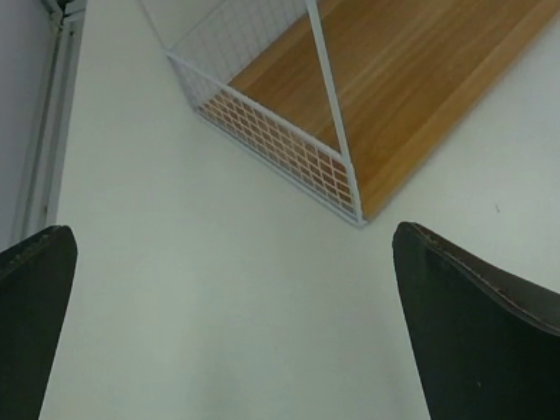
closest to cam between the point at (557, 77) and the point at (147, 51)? The point at (557, 77), by the look of it.
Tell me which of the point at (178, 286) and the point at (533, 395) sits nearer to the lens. That's the point at (533, 395).
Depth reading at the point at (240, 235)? That's 43.4 cm.
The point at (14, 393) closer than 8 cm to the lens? No
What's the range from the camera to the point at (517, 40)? Roughly 45.6 cm.
